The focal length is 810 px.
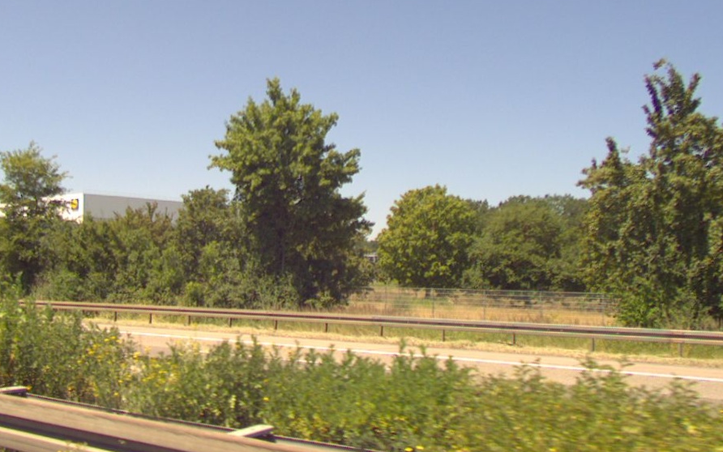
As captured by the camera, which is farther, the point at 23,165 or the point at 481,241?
the point at 481,241

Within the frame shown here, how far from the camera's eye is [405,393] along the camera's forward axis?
12656mm

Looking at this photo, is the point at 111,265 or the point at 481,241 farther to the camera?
the point at 481,241

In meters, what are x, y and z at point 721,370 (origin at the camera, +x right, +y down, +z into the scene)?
(7.82, 3.16, 19.89)

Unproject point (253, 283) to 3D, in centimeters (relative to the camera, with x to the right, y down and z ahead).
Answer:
(-419, 215, 3112)

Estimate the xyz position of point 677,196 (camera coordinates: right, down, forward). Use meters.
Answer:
(8.47, -0.76, 24.55)

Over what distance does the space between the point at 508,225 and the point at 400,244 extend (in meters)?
7.95

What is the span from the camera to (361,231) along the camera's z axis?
102 ft

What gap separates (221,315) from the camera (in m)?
27.9

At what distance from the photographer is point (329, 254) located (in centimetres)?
3288

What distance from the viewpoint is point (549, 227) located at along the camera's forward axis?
61.9 metres

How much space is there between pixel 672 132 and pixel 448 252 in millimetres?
39884

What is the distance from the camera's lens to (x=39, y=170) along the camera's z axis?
38.8 metres

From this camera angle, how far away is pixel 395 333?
2718 centimetres

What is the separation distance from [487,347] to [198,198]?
58.5 m

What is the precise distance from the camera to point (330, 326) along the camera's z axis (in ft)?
84.5

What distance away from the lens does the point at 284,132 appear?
30.8 metres

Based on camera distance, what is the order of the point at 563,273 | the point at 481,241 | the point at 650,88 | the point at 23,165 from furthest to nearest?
the point at 481,241, the point at 563,273, the point at 23,165, the point at 650,88

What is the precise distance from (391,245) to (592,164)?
40072mm

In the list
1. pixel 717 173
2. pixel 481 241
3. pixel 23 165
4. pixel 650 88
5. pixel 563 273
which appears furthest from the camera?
pixel 481 241

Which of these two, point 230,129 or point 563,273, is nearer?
point 230,129

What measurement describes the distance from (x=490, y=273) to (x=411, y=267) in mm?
6211

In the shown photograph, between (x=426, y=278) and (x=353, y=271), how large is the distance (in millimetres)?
31580
